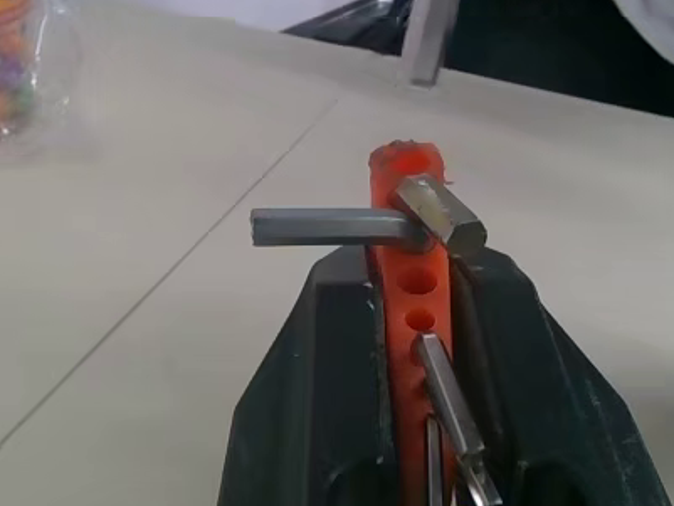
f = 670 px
1. Need the camera-distance difference: pixel <46, 155> minus pixel <392, 469>.
34.8 centimetres.
2. How far away does pixel <432, 158> sit from the point where this was shot?
Estimated at 7.9 centimetres.
3. Am I right that pixel <29, 434> is closer to the camera than pixel <409, 310>, or not? Reply YES or NO.
NO
4. Estimate how far pixel <432, 158> lies from pixel <543, 395> in the physical scene.
Best guess: 3.0 centimetres.
5. Camera distance of pixel <264, 400>?
Approximately 6.5 centimetres.
6. What's the distance to pixel <543, 395> from the camera position?
That's 6.4 centimetres.
7. What distance is there between pixel <409, 310> and pixel <29, 434>?
21.6 centimetres
